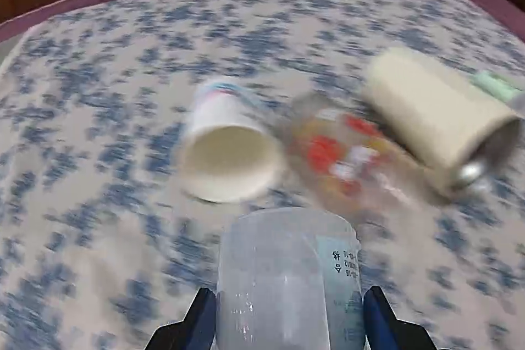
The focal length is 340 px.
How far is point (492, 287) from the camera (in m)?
0.22
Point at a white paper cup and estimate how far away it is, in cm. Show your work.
Pixel: (229, 155)
Endpoints: (185, 130), (283, 158)
Size in the image = sqrt((283 - 185)^2 + (158 - 130)^2) = 102 px
Physical size ≈ 6.8 cm
Distance from the camera = focal length * physical size / size in the image = 340 * 6.8 / 102 = 22.7 cm
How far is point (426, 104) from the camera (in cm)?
23.2
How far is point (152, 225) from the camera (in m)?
0.23
